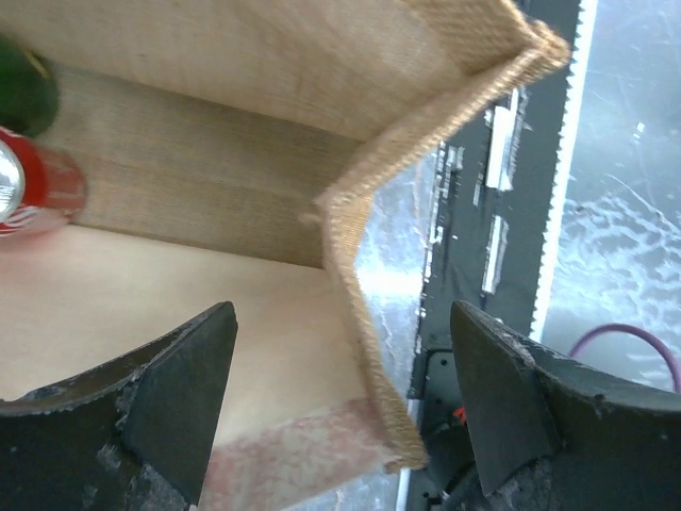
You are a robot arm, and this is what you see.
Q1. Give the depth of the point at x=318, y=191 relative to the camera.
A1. 347 millimetres

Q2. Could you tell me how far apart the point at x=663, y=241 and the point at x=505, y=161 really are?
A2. 192 millimetres

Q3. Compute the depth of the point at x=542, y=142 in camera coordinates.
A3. 373 millimetres

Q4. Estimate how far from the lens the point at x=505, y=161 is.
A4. 371 millimetres

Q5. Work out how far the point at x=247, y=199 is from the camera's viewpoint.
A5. 339 millimetres

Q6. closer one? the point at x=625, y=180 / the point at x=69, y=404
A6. The point at x=69, y=404

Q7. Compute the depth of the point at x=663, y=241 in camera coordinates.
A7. 411 millimetres

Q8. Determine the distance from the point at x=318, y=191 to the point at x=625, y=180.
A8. 294 millimetres

